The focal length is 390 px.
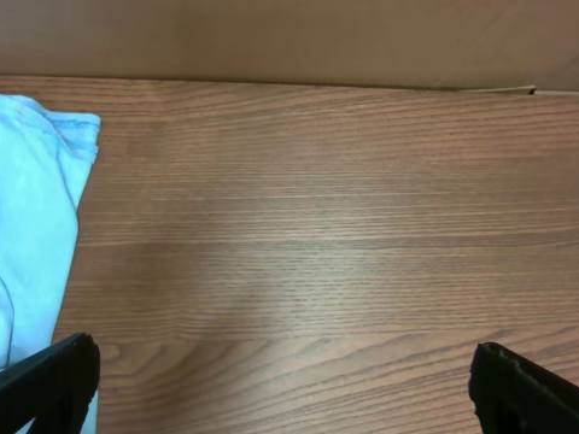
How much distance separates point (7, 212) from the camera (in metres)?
0.336

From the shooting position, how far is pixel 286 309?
0.363 metres

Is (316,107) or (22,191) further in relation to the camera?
(316,107)

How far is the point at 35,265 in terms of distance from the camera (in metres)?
0.335

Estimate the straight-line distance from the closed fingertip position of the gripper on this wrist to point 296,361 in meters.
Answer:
0.277

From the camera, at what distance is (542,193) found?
420 mm

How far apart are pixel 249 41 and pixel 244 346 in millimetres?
270

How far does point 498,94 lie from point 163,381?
0.455 metres

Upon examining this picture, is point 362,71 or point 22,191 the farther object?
point 362,71

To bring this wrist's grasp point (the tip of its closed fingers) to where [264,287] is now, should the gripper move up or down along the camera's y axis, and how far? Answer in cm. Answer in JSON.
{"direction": "down", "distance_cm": 3.1}

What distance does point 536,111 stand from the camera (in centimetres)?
44.0

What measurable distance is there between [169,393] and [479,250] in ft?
1.069

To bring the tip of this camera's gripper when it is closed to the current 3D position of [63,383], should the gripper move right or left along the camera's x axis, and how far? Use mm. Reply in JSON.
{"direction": "left", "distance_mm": 46}

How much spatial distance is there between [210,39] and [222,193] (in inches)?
5.38

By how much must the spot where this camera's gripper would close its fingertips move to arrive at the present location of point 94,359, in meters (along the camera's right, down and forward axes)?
(-0.047, 0.001, 0.001)

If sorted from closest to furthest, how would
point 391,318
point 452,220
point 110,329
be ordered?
point 110,329
point 391,318
point 452,220

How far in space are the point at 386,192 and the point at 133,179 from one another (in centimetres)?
24.8

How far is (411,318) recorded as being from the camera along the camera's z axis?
1.232 feet

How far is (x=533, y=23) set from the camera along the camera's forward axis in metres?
0.338

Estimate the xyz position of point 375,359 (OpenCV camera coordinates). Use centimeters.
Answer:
(8.0, 13.3, 36.4)

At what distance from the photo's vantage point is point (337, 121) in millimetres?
407

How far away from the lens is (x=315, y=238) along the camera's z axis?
379 millimetres

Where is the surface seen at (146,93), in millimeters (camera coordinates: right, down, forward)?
(-142, -123, 387)

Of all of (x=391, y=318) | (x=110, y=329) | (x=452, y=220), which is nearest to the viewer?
(x=110, y=329)

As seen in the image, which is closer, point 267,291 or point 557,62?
point 267,291

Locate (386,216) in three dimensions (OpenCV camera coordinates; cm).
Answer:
(9.7, -0.1, 39.3)

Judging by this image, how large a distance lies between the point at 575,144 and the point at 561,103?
0.165ft
